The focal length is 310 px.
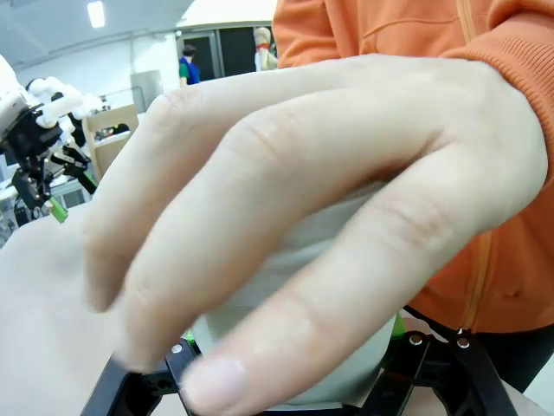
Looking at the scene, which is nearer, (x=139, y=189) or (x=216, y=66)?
(x=139, y=189)

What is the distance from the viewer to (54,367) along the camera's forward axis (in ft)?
0.806

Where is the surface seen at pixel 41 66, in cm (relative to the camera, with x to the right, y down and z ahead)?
(-440.3, -279.2, 423.3)

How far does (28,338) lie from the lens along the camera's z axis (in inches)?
11.12

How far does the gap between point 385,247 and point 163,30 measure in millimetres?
6663

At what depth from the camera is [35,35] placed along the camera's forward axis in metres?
3.129

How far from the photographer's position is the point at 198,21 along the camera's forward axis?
16.785 ft

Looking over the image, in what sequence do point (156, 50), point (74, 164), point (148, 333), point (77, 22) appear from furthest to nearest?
1. point (156, 50)
2. point (77, 22)
3. point (74, 164)
4. point (148, 333)

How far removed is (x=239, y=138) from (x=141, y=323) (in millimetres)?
43

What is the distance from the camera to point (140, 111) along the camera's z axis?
18.011 feet

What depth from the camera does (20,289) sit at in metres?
0.385

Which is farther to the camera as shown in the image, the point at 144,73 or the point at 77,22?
the point at 144,73

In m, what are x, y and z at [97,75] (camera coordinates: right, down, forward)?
(-3.386, -2.630, 4.867)

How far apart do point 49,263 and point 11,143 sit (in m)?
0.233

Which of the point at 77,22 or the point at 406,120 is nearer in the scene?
the point at 406,120

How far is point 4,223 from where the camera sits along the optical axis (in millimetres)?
1683

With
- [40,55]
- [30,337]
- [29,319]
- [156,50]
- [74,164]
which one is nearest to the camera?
[30,337]

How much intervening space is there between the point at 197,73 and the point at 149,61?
6.676 feet

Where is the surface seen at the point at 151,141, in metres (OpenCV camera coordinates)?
(-0.030, -0.018, 0.070)

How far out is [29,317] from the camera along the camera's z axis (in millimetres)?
321

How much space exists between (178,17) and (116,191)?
605.5 centimetres

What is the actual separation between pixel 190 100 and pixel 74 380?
0.304m

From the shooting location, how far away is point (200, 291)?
5.9 cm
